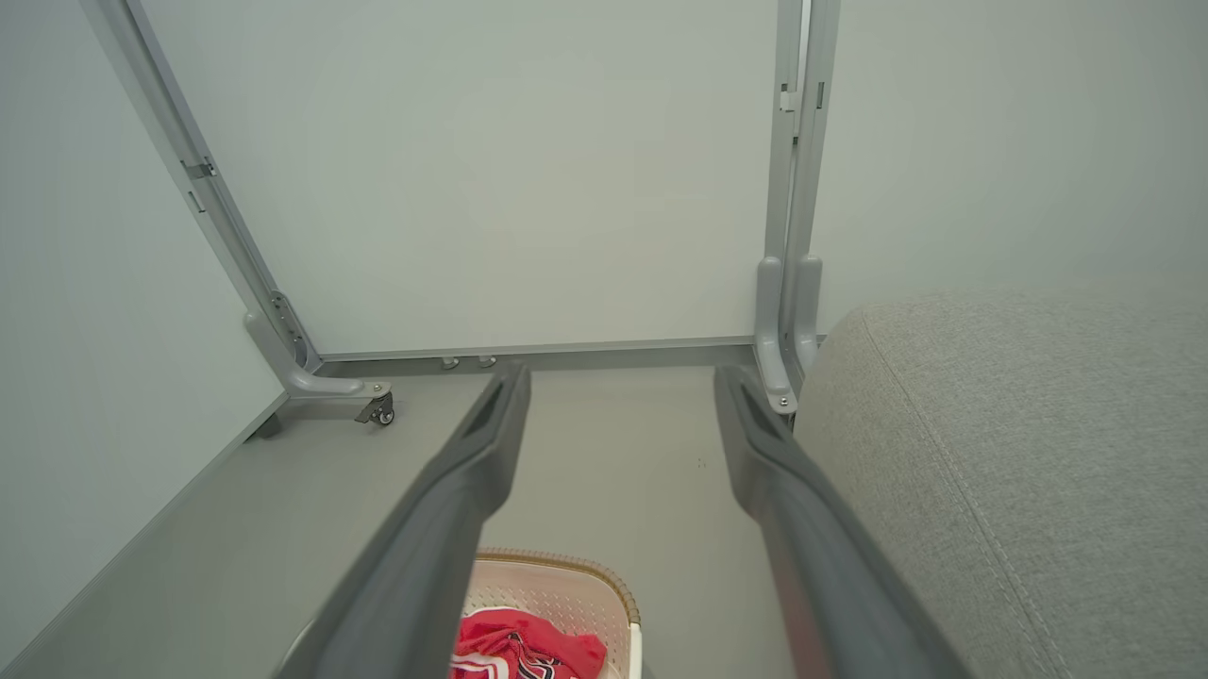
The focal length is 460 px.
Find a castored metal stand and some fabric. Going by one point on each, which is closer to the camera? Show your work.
Castored metal stand: at (308, 385), depth: about 88.4 cm
Fabric: at (1004, 411), depth: about 29.2 cm
Depths: 29.2 < 88.4
Closer to the camera: fabric
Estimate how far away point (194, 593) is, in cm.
64.4
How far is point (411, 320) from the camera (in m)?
0.944
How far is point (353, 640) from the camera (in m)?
0.055
